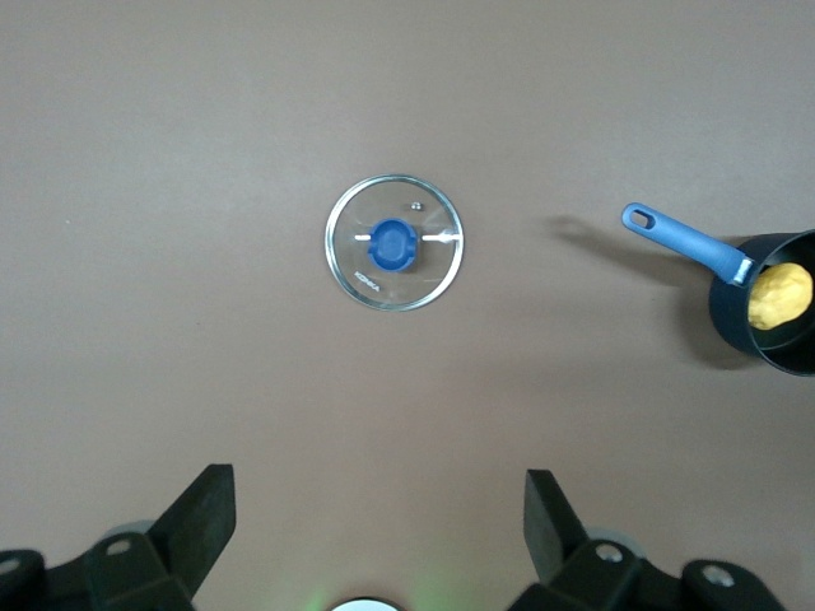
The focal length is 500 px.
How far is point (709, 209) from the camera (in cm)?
62.0
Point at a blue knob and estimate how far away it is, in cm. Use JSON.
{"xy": [391, 248], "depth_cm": 57.4}
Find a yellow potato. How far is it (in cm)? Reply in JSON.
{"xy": [782, 289], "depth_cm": 58.2}
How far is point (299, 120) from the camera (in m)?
0.60
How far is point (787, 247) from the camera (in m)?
0.61
